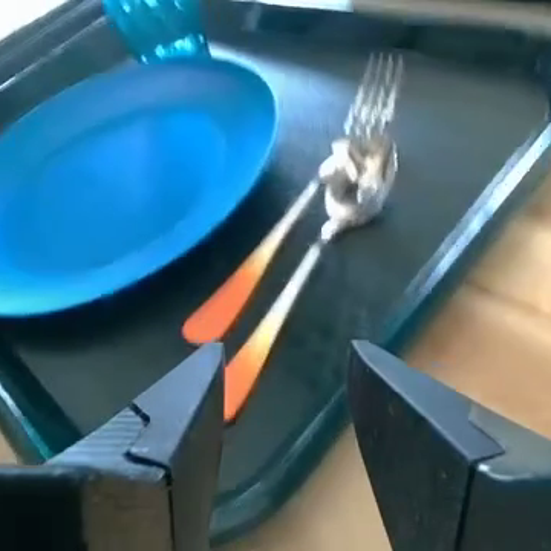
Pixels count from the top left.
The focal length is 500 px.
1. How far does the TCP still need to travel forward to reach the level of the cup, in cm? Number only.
36.0
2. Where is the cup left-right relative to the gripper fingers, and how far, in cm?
left: 8.4
